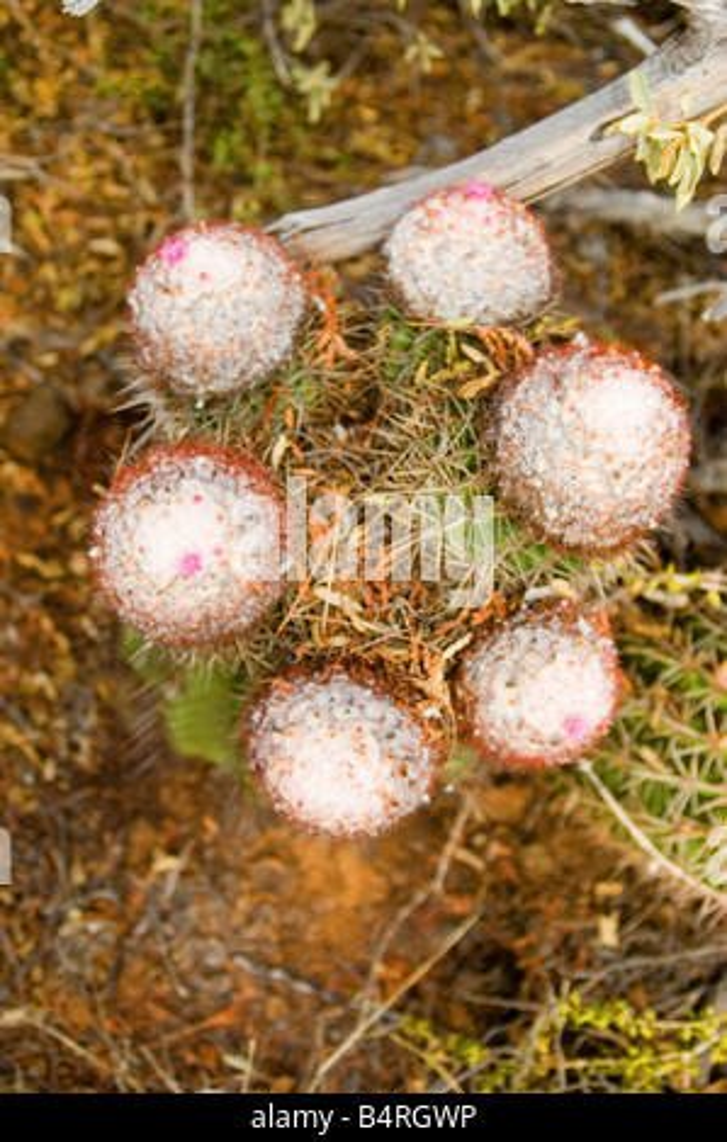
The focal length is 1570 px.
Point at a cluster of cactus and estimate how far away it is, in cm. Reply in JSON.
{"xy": [370, 450], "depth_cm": 68.9}
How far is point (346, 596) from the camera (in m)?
0.679
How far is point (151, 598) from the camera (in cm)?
61.8
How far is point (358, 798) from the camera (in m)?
0.625
